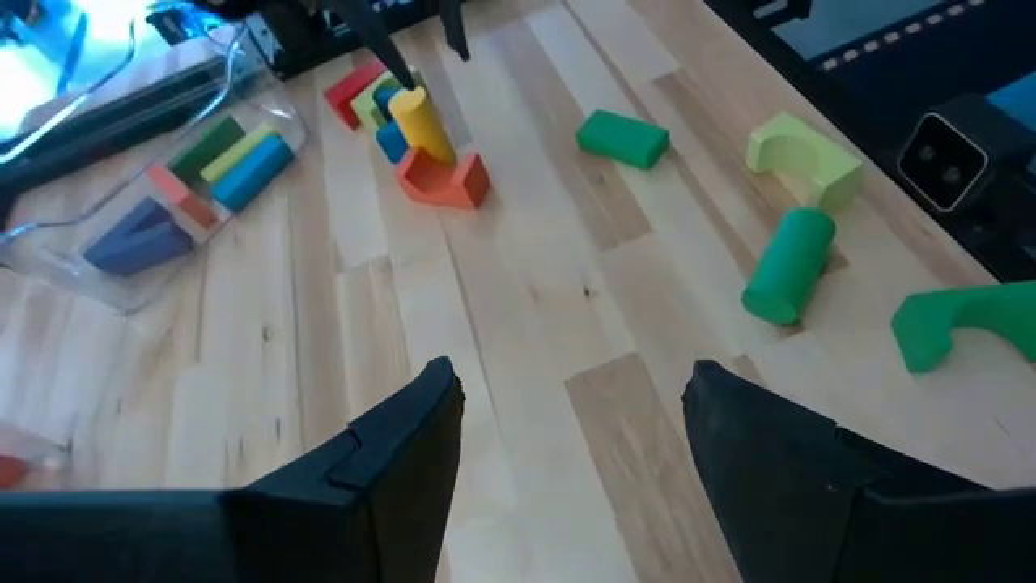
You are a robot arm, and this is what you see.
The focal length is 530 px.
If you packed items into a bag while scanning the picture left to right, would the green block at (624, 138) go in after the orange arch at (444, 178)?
Yes
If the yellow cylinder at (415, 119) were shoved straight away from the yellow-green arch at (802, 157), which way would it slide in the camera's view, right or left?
Left
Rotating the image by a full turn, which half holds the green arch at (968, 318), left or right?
Right
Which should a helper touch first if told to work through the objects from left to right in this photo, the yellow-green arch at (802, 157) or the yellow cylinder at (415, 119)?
The yellow cylinder
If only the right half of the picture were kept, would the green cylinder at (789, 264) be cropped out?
No
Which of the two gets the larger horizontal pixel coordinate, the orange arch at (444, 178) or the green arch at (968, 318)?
The green arch
